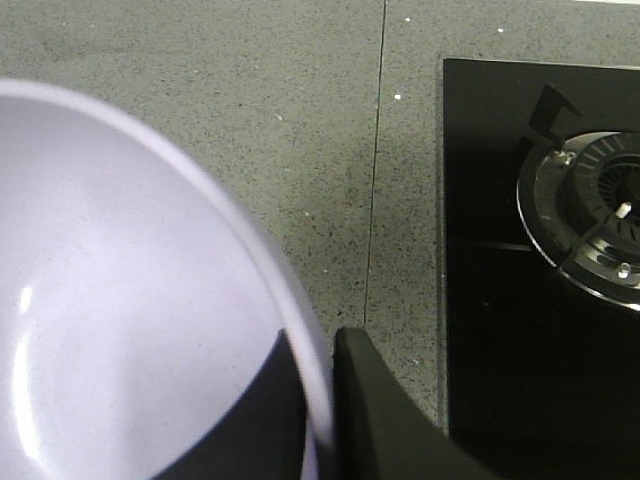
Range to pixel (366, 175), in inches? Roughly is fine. Roughly 19 in.
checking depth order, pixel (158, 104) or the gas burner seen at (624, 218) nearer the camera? I'd say the gas burner seen at (624, 218).
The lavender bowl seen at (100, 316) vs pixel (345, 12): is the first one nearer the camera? Yes.
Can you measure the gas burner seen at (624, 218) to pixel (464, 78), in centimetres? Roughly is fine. Approximately 20 cm.
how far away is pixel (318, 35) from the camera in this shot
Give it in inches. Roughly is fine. It's about 23 in away.
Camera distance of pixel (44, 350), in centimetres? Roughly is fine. The depth is 16 cm.
